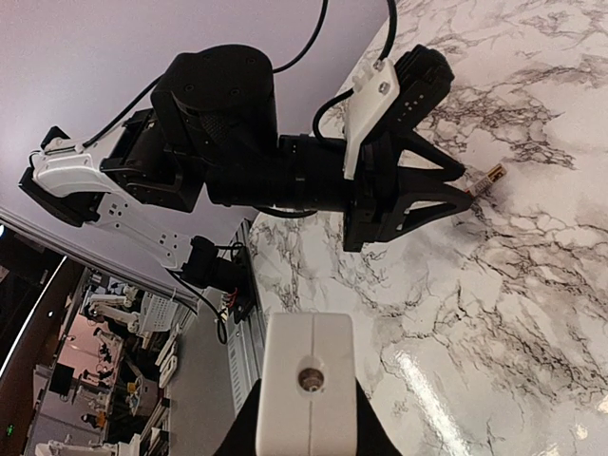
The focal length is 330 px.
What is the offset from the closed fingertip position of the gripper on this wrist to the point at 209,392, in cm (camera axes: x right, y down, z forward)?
(-17.4, 27.8, 48.0)

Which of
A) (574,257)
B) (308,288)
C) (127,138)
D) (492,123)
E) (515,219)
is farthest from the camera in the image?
(308,288)

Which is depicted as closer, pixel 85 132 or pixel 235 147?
pixel 235 147

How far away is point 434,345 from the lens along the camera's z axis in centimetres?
23.8

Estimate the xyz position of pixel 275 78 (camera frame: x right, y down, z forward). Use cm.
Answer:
(-4.6, -32.7, 67.9)

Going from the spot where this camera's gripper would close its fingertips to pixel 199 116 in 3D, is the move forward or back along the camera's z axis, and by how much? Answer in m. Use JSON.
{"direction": "forward", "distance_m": 0.067}

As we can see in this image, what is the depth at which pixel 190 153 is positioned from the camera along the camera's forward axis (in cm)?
21.5

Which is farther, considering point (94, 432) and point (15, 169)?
point (94, 432)

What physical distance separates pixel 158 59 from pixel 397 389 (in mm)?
727

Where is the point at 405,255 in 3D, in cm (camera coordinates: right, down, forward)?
(10.8, 2.9, 31.3)

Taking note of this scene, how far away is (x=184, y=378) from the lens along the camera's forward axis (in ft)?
2.42

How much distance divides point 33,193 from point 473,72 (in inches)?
21.62

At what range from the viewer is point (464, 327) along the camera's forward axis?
0.22 metres

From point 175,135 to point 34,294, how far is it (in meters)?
5.20

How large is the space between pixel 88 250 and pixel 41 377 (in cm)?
314.5

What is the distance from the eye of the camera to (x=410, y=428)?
0.22 m

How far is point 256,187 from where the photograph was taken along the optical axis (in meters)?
0.23

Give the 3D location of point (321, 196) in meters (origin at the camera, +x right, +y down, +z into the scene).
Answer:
(0.017, -0.021, 0.228)

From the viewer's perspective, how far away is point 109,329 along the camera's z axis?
3.24m

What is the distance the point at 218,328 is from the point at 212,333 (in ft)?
0.17

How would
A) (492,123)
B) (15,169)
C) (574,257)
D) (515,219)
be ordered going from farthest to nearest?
(15,169)
(492,123)
(515,219)
(574,257)

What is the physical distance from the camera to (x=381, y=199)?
0.22m

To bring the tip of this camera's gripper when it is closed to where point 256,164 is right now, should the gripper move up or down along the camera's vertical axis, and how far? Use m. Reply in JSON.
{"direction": "up", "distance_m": 0.090}

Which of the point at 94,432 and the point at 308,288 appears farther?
the point at 94,432

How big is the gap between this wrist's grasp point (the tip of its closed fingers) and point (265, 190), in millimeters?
157

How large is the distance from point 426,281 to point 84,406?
11.507 feet

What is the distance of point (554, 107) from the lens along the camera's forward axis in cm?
21.1
